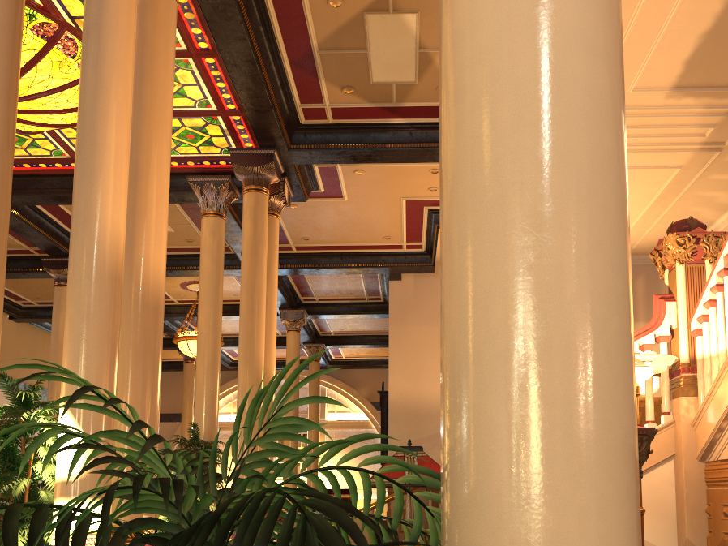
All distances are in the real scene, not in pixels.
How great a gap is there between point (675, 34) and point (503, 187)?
8417 millimetres

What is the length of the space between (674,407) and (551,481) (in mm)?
4759

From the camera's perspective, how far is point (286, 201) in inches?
442

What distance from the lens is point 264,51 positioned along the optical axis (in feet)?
28.3

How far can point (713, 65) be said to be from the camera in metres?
9.06

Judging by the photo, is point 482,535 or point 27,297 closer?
point 482,535

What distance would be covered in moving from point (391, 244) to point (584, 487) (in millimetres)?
13631

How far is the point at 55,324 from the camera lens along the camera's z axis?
14394mm

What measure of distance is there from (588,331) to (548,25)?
0.53m

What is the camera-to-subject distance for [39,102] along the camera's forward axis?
8991 mm

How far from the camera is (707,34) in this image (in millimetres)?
8520

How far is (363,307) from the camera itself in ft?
61.7

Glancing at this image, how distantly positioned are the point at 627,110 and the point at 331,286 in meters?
9.01

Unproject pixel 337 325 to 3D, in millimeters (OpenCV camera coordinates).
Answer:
(-772, 1581, 21286)

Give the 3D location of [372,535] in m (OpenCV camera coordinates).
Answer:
(0.02, 0.59, 1.53)

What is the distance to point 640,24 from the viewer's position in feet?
27.6

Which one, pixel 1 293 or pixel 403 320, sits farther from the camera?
pixel 403 320

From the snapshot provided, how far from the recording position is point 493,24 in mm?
1327

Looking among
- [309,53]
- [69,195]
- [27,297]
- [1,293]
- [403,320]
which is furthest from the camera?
[27,297]

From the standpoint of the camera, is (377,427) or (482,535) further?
(377,427)

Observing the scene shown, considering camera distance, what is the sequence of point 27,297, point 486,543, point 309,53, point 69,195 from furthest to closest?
point 27,297
point 69,195
point 309,53
point 486,543

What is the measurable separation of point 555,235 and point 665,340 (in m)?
4.80

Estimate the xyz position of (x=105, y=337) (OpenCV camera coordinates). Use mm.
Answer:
(-1717, 437, 4834)
